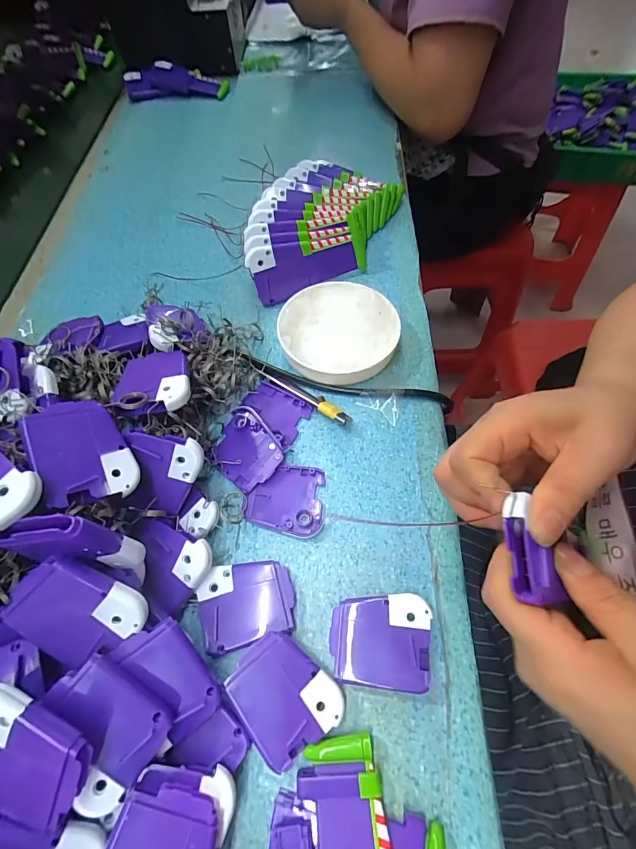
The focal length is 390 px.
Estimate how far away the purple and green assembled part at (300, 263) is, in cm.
39.3
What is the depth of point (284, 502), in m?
0.292
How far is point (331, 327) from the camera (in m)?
0.340
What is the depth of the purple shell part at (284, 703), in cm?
22.5
